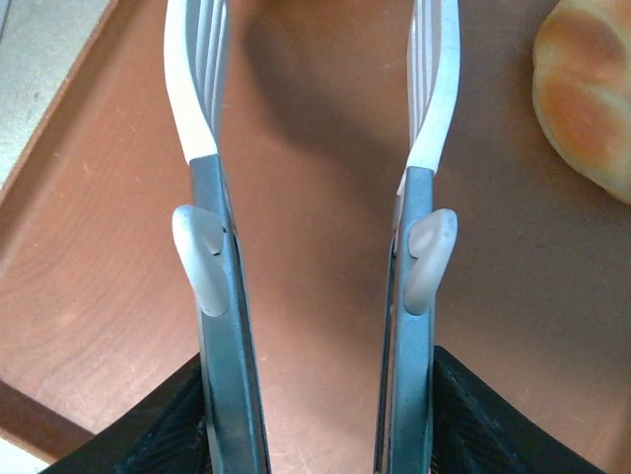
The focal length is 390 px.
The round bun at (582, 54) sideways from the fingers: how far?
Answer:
Looks like 9.5 centimetres to the right.
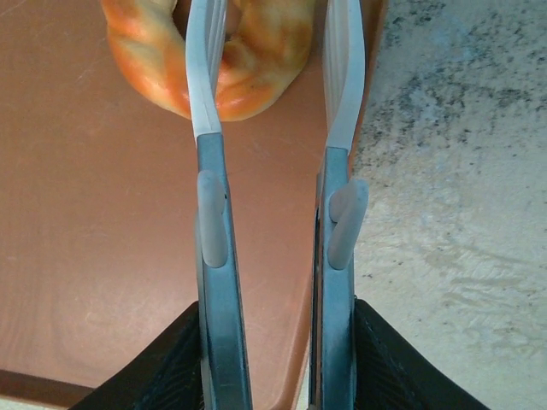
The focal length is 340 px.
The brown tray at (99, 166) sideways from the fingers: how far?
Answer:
Looks like 10.4 centimetres to the left.
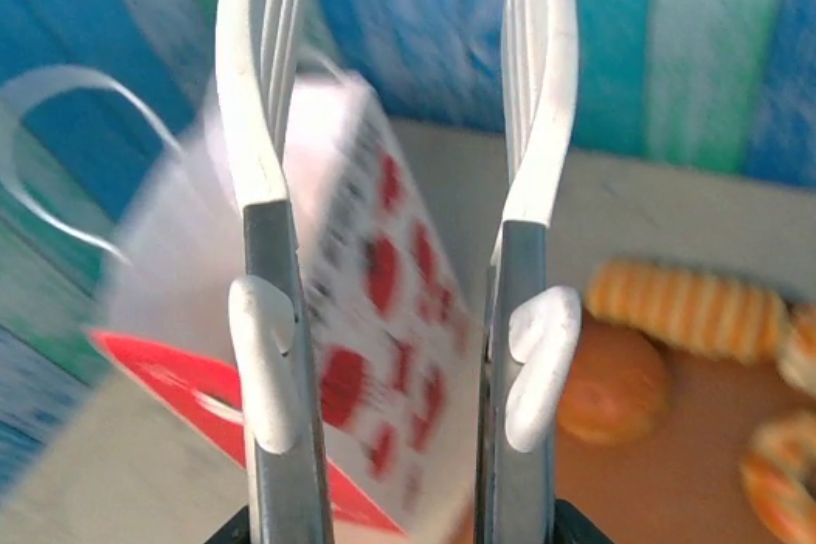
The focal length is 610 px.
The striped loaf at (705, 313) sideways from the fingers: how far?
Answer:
Looks like 22.9 centimetres to the right.
